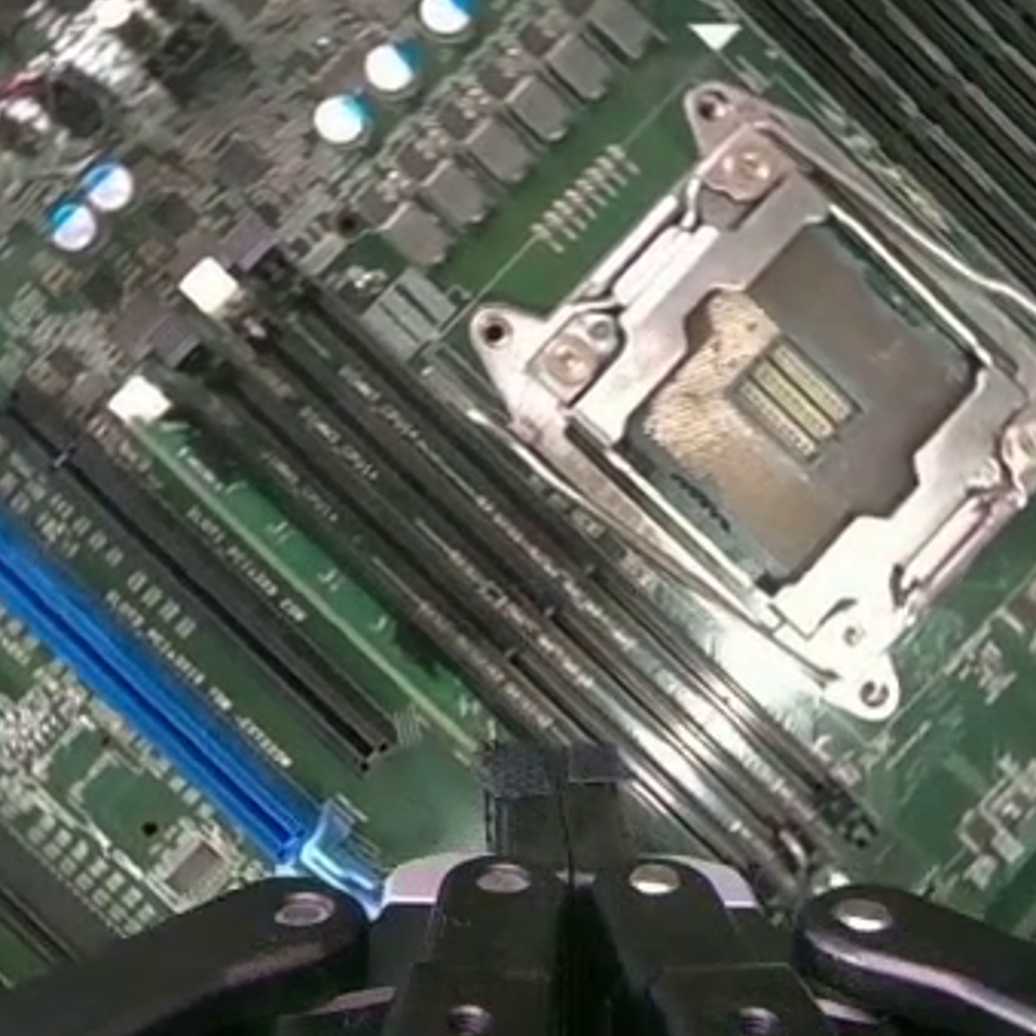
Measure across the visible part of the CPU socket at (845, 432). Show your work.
Actual span ≈ 8.4 cm
Edges: (622, 242), (980, 548)
Apparent span = √((980 - 622)² + (548 - 242)²) = 471 px
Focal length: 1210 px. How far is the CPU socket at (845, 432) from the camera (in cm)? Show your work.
Depth = focal length · actual span / apparent span = 1210 · 8.4 / 471 = 21.6 cm
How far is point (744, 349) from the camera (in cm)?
21.6
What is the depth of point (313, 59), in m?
0.217
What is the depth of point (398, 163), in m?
0.216
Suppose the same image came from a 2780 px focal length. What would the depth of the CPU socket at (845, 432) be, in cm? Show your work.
Depth = focal length · actual span / apparent span = 2780 · 8.4 / 471 = 49.6 cm
